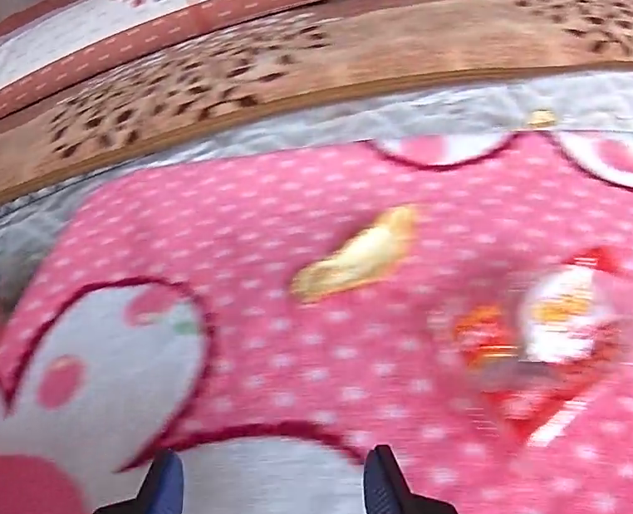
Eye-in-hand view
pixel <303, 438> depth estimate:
19.1 cm
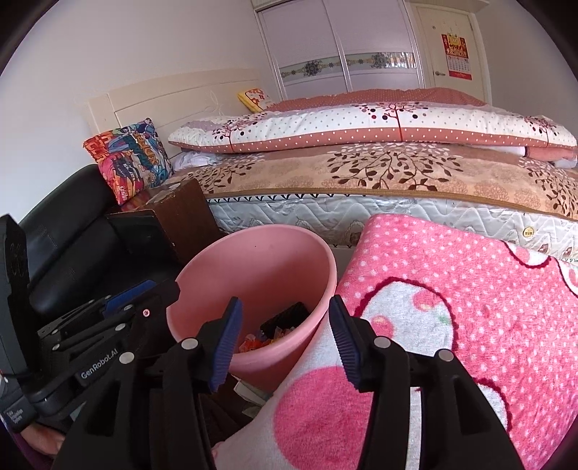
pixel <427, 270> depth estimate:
23.2 cm
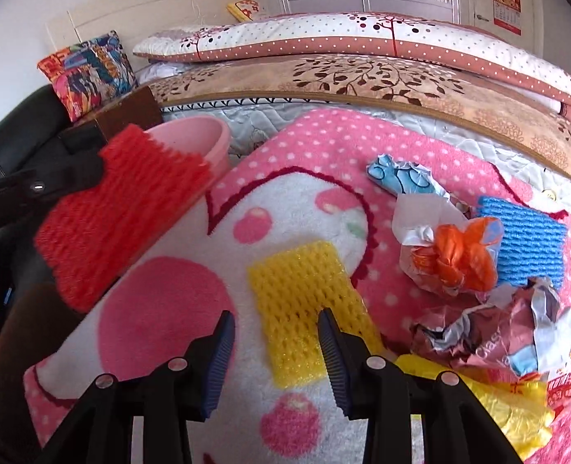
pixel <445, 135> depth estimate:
37.5 cm
